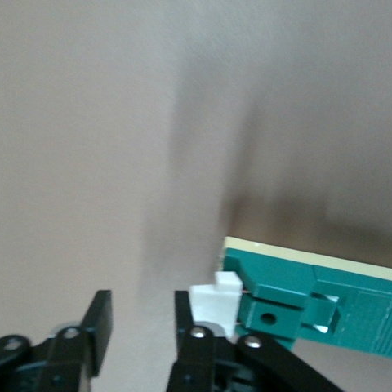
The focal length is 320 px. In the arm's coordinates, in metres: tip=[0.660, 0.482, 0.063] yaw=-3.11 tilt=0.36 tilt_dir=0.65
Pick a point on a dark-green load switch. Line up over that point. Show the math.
Dark-green load switch: at (323, 306)
Spot straight below the gripper: (171, 256)
Offset right in the image ≈ 0.093 m
Offset up in the image ≈ -0.004 m
Image right, in the arm's axes = (cos(yaw), sin(yaw)) = (cos(-3.11), sin(-3.11)) = (-1.000, -0.032)
Image up, in the arm's axes = (-sin(yaw), cos(yaw)) = (0.032, -1.000)
Move = offset right * image right + offset up * image up = 0.093 * (-1.000, -0.032) + (-0.004) * (0.032, -1.000) = (-0.093, 0.001) m
Target = tip + move = (0.660, 0.482) + (-0.093, 0.001) = (0.567, 0.483) m
Distance to move = sqrt((-0.093)^2 + 0.001^2) = 0.093 m
Lined up to begin with (within 0.02 m)? 0.093 >= 0.02, so no
